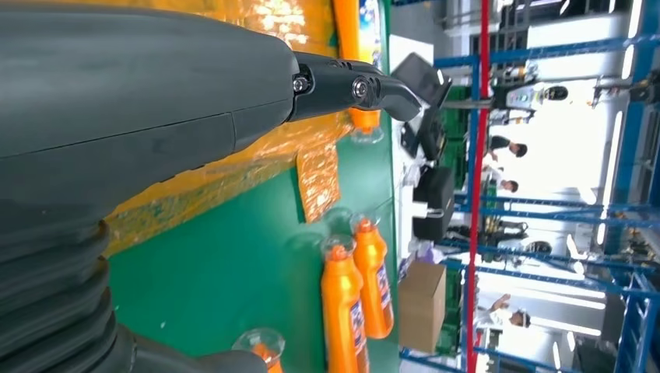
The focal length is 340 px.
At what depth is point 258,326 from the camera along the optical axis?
435 mm
